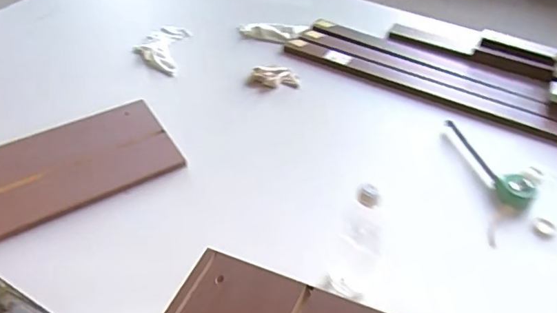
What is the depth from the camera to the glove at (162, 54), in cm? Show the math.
Edges: (184, 28), (167, 75)
Actual size parallel to the image plane ≈ 13.0 cm
Size in pixels = sqrt((184 - 167)^2 + (75 - 28)^2) = 50 px
Focal length ≈ 460 px
Depth = focal length * actual size / size in pixels = 460 * 13.0 / 50 = 119.6 cm
